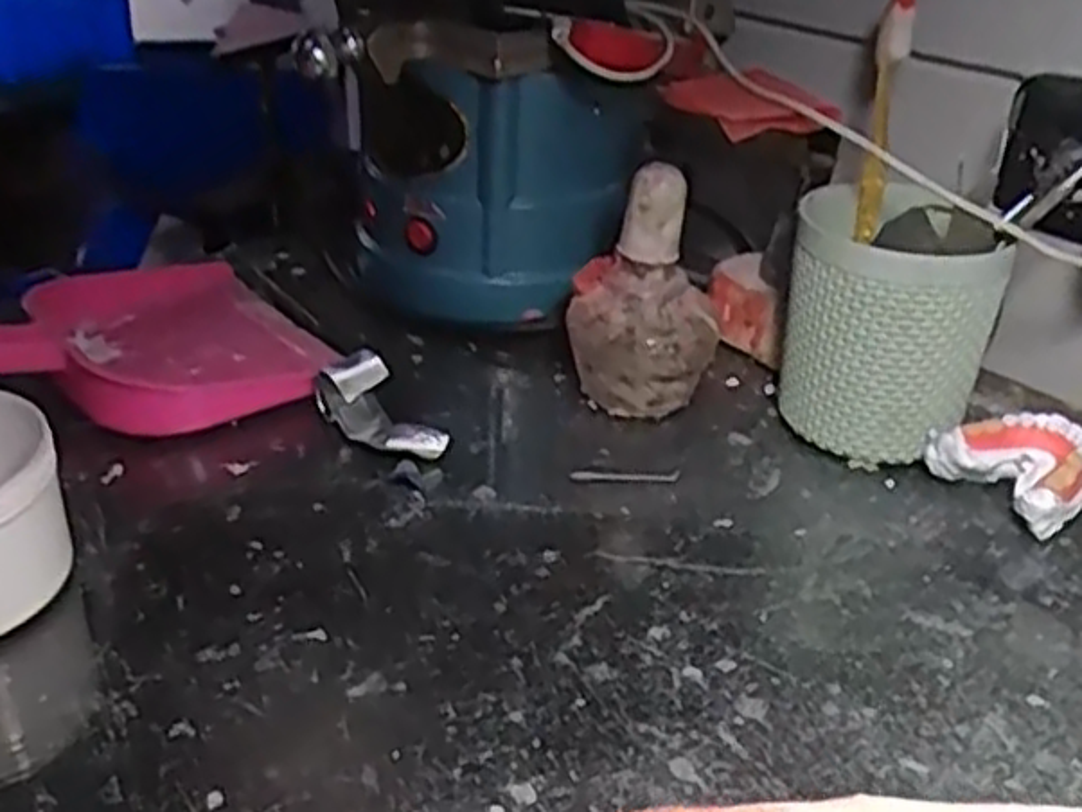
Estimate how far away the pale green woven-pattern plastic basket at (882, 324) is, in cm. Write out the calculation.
Edges: (854, 186), (778, 409)
True size ~ 11.1 cm
Apparent size = sqrt((854 - 778)**2 + (409 - 186)**2) = 236 px
Focal length ~ 1120 px
Depth = focal length * true size / apparent size = 1120 * 11.1 / 236 = 52.7 cm
